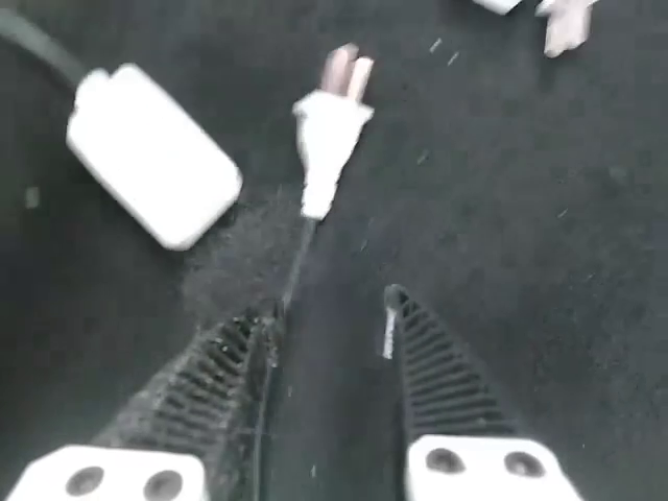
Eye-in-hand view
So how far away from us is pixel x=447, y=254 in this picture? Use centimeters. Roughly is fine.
Approx. 18 cm
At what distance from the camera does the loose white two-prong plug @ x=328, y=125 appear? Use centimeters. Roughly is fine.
Approx. 17 cm
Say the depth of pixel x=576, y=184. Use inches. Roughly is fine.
Approx. 8 in
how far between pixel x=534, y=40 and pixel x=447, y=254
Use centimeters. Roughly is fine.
Approx. 9 cm
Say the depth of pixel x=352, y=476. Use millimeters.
Approx. 179 mm
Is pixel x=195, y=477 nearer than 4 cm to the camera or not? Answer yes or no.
No
